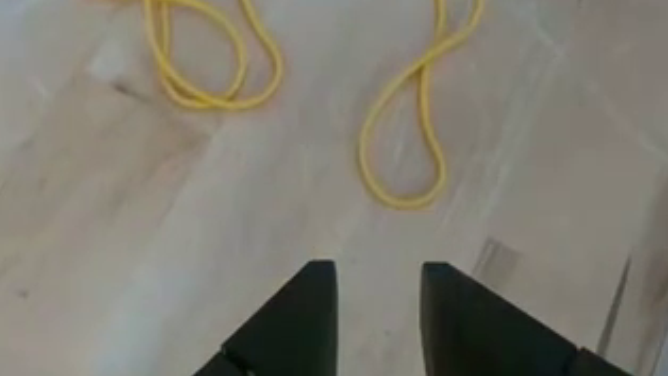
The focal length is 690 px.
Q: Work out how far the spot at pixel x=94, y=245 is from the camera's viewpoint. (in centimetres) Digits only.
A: 19.3
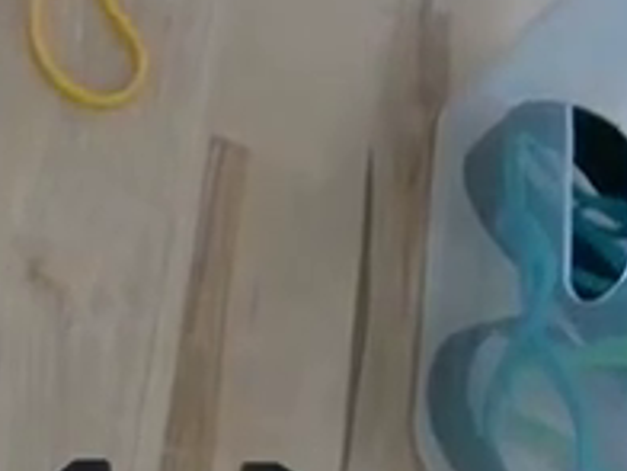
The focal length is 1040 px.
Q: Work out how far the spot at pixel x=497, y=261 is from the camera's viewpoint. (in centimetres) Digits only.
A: 25.1
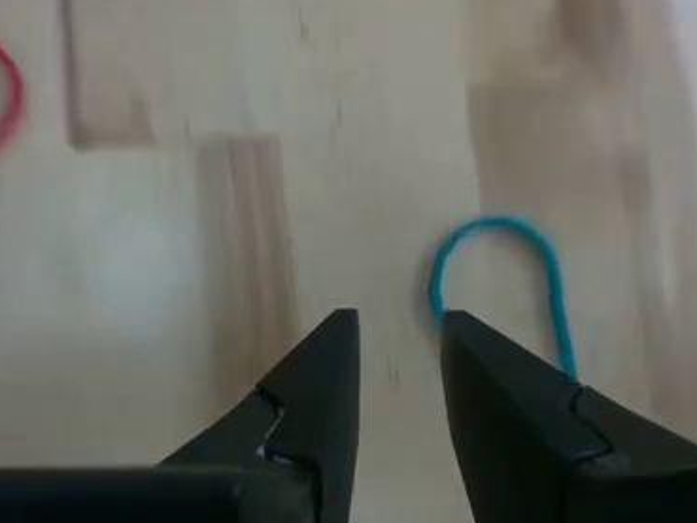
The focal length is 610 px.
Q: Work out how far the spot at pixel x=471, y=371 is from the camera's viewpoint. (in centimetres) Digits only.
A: 9.1
